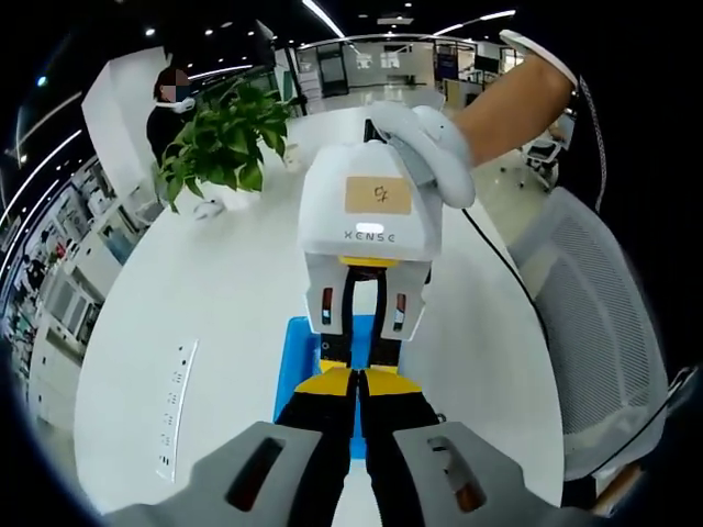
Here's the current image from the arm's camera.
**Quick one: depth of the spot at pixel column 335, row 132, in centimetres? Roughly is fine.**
about 95 centimetres

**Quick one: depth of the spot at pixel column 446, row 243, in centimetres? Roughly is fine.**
about 40 centimetres

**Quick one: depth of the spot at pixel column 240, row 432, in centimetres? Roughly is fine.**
about 23 centimetres

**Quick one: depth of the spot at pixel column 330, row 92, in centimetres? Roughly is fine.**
about 478 centimetres

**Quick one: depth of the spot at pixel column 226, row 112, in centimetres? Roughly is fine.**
about 41 centimetres

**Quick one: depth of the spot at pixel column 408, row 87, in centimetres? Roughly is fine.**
about 433 centimetres

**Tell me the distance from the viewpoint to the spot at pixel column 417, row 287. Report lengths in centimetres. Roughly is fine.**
about 16 centimetres

